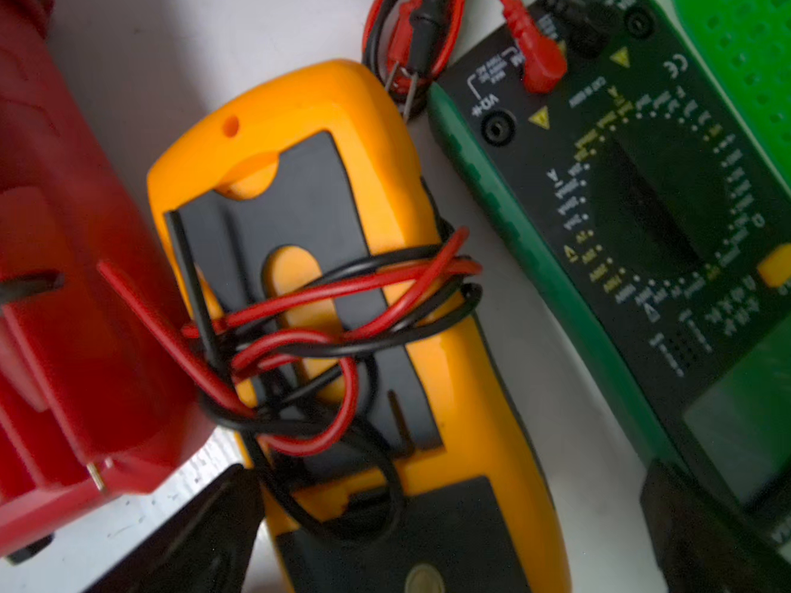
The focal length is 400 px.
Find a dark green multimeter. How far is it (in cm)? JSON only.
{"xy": [754, 378], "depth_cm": 11.7}
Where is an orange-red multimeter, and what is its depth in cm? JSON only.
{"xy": [285, 191], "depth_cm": 8.9}
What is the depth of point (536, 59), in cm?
10.7
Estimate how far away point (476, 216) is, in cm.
13.7
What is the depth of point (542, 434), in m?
0.136
